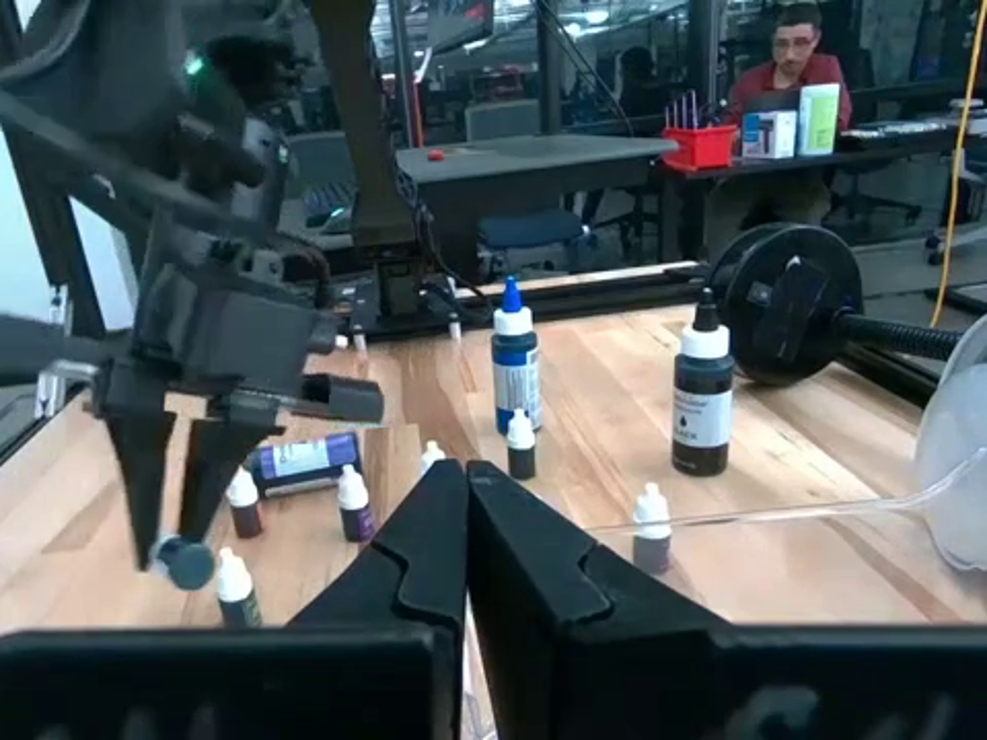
If the photo is flipped horizontally, on which side of the cap @ <350, 494> would the bottle @ <704, 362> appear: left or right?
left
If the image were displayed upside down on a monitor, which of the bottle @ <704, 362> or the cap @ <350, 494> would a viewer see further up the screen?
the cap
Cutting the print down the middle and keeping only the right piece, would you still have most of the bottle @ <704, 362>?
yes
